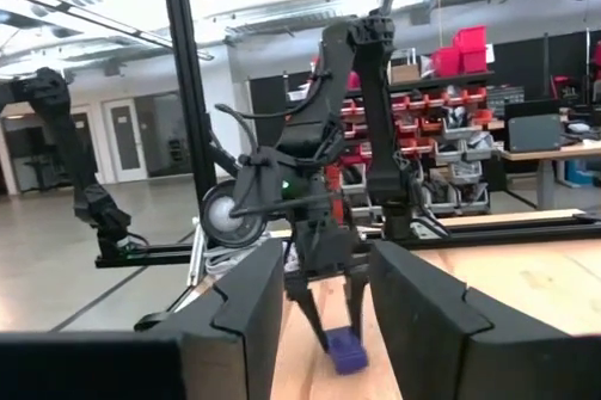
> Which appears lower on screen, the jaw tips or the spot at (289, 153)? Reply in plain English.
In the camera image, the jaw tips appear lower than the spot at (289, 153).
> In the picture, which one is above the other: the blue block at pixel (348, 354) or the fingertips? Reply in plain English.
In the picture, the fingertips are above the blue block at pixel (348, 354).
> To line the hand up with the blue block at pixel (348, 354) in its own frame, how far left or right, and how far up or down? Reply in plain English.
To line the gripper up with the blue block at pixel (348, 354) in its own frame, it should move 0.05 meters right and 0.25 meters down.
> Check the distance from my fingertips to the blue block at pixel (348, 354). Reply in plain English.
The distance separating the blue block at pixel (348, 354) from the fingertips is 0.34 meters.
